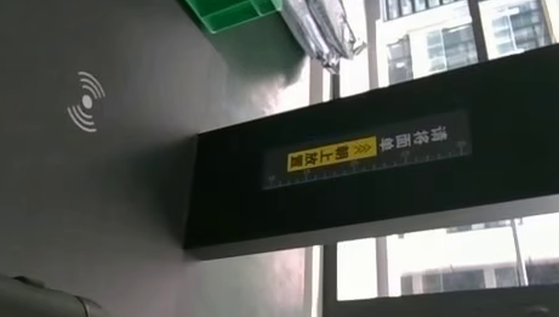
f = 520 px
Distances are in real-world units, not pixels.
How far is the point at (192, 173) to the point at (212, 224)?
7.5cm.

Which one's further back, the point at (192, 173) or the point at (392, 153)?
The point at (192, 173).

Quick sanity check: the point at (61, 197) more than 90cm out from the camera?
No.

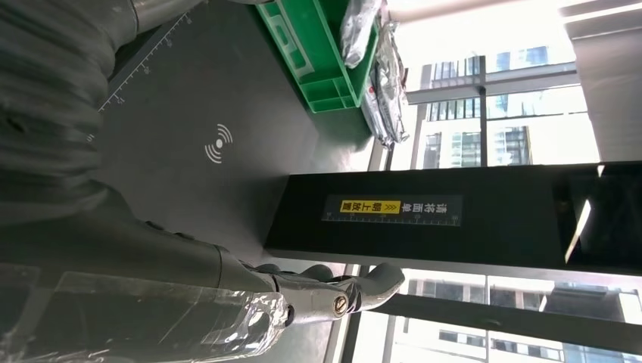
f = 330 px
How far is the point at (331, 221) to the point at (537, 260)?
26.7cm.

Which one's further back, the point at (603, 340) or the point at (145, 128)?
The point at (603, 340).

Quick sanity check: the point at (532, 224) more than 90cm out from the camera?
No.

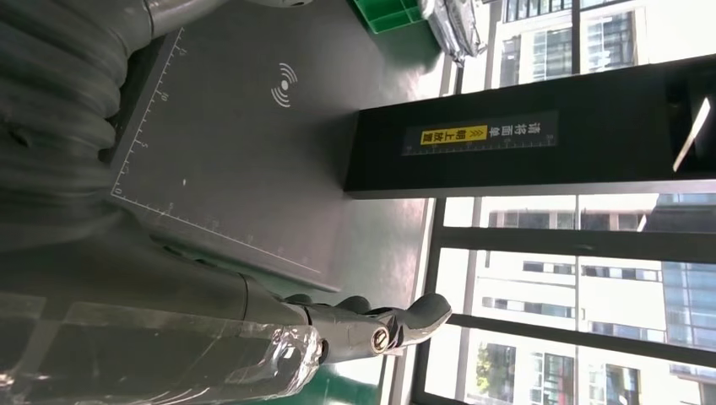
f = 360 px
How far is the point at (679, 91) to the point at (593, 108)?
7.6cm.

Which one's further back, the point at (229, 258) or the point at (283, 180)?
The point at (283, 180).

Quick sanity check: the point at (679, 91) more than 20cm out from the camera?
Yes.

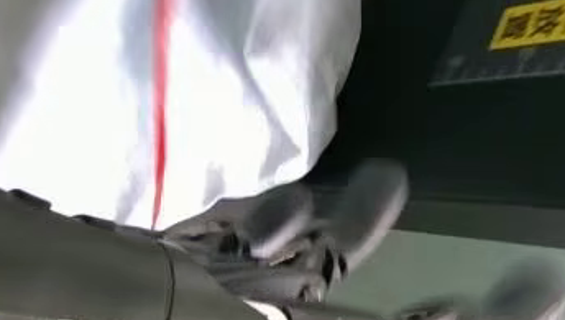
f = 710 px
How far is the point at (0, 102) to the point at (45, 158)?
2.7cm.

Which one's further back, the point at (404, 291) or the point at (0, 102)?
The point at (404, 291).

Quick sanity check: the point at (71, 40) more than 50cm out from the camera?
No.

